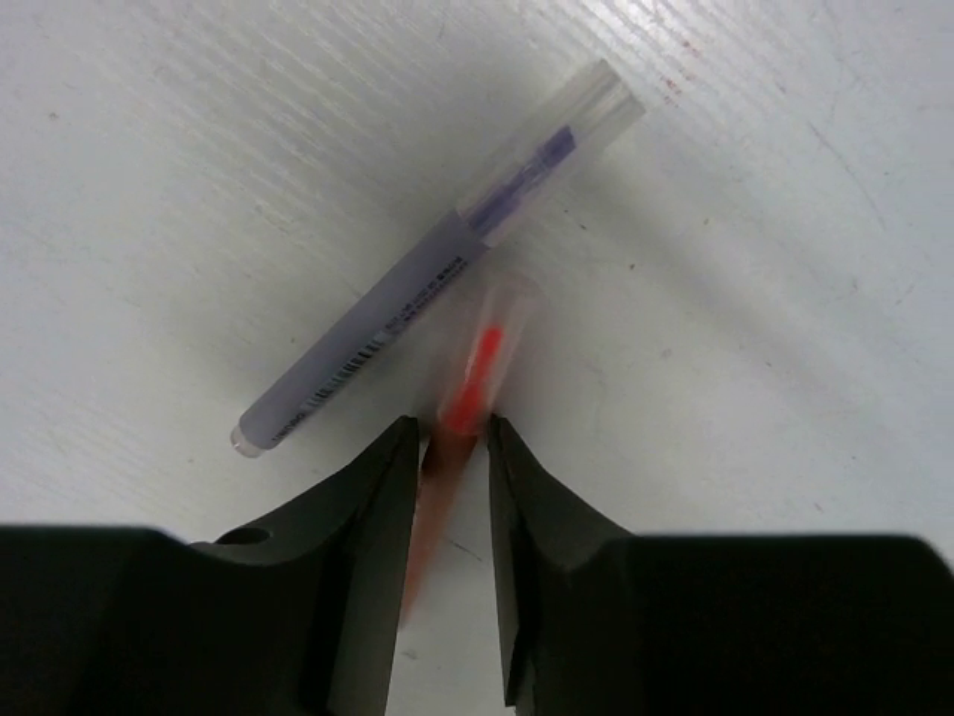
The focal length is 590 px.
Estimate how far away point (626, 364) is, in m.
0.138
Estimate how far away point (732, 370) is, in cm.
13.8
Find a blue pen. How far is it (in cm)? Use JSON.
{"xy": [594, 108], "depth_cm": 11.2}
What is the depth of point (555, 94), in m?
0.111
